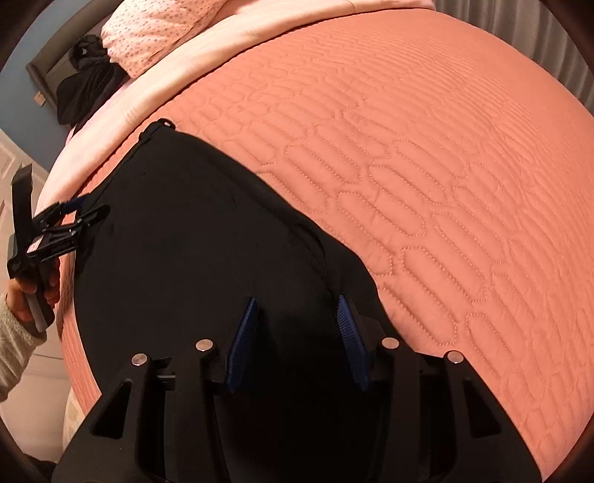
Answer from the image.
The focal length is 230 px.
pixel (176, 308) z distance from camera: 14.0 cm
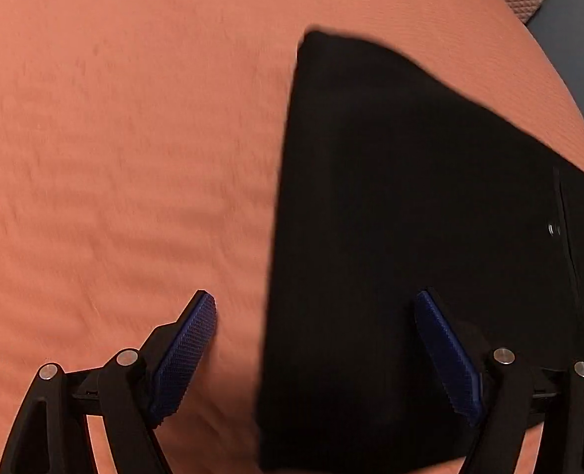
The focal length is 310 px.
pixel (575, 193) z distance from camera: 20.9 cm
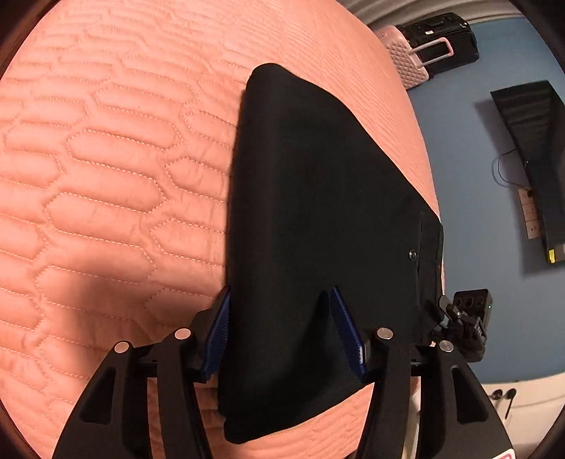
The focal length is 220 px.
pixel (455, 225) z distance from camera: 82.1 cm
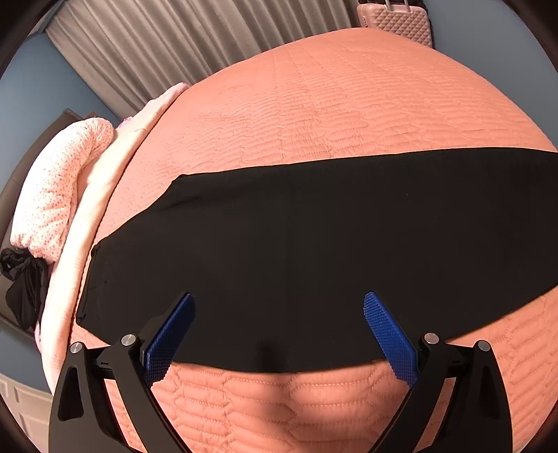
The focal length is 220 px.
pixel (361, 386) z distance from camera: 11.0 cm
